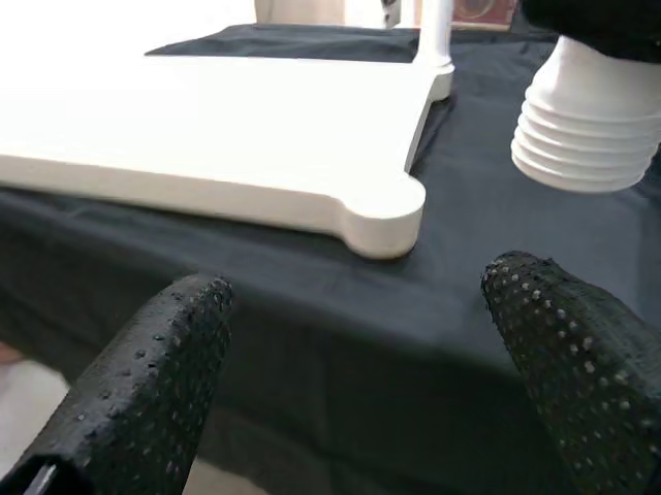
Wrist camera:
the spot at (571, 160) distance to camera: 14.0 cm
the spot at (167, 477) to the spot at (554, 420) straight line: 6.6 cm
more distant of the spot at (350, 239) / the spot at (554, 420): the spot at (350, 239)
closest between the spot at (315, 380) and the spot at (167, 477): the spot at (167, 477)
